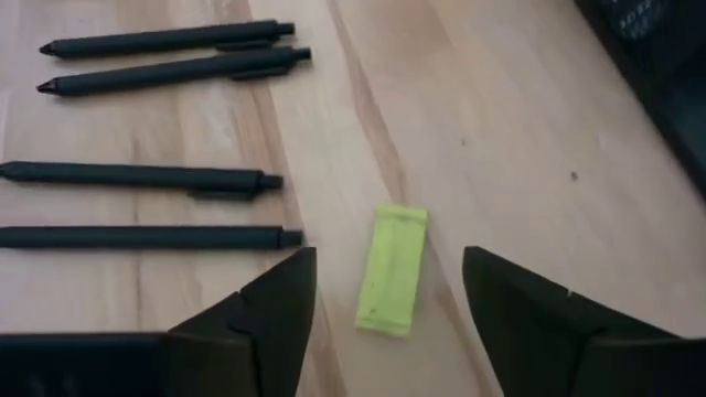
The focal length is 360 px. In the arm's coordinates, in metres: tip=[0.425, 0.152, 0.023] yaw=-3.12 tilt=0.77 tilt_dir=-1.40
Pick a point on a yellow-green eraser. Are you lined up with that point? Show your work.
Yellow-green eraser: at (388, 291)
Going straight down, the gripper lands at: (394, 278)
Error right in the picture ≈ -0.002 m
Error up in the picture ≈ -0.004 m
Picture right, in the arm's axes = (cos(yaw), sin(yaw)) = (cos(-3.12), sin(-3.12)) = (-1.000, -0.022)
Picture up, in the arm's axes = (-sin(yaw), cos(yaw)) = (0.022, -1.000)
Move = error right × picture right + error up × picture up = -0.002 × (-1.000, -0.022) + (-0.004) × (0.022, -1.000) = (0.002, 0.004) m
New position = tip + move = (0.425, 0.152) + (0.002, 0.004) = (0.427, 0.156) m
Distance to move = √(0.002² + 0.004²) = 0.004 m
Lined up (within 0.02 m)? 0.004 < 0.02, so yes
